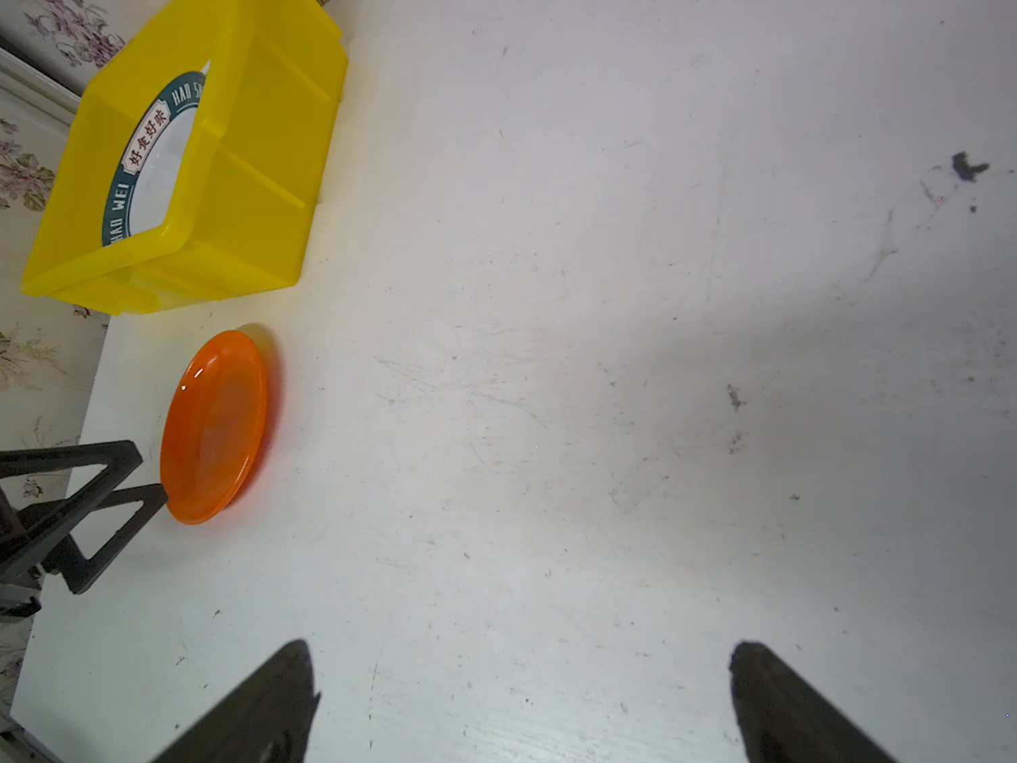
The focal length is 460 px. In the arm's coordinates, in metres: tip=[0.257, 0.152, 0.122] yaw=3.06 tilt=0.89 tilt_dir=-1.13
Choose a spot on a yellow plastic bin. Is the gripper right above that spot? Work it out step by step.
Yellow plastic bin: pixel (240, 66)
Spot straight below the gripper: (658, 604)
Error right in the image ~ -0.240 m
Error up in the image ~ 0.324 m
Image right, in the arm's axes = (cos(yaw), sin(yaw)) = (cos(3.06), sin(3.06)) = (-0.997, 0.082)
Image up, in the arm's axes = (-sin(yaw), cos(yaw)) = (-0.082, -0.997)
Move = error right * image right + error up * image up = -0.240 * (-0.997, 0.082) + 0.324 * (-0.082, -0.997) = (0.213, -0.343) m
New position = tip + move = (0.257, 0.152) + (0.213, -0.343) = (0.470, -0.191) m
Distance to move = sqrt(0.213**2 + (-0.343)**2) = 0.404 m
Lined up (within 0.02 m)? 0.404 >= 0.02, so no
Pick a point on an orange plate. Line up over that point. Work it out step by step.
Orange plate: pixel (217, 409)
Spot straight below the gripper: (658, 604)
Error right in the image ~ -0.374 m
Error up in the image ~ 0.129 m
Image right, in the arm's axes = (cos(yaw), sin(yaw)) = (cos(3.06), sin(3.06)) = (-0.997, 0.082)
Image up, in the arm's axes = (-sin(yaw), cos(yaw)) = (-0.082, -0.997)
Move = error right * image right + error up * image up = -0.374 * (-0.997, 0.082) + 0.129 * (-0.082, -0.997) = (0.362, -0.159) m
New position = tip + move = (0.257, 0.152) + (0.362, -0.159) = (0.619, -0.007) m
Distance to move = sqrt(0.362**2 + (-0.159)**2) = 0.395 m
Lined up before moving (within 0.02 m)? 0.395 >= 0.02, so no
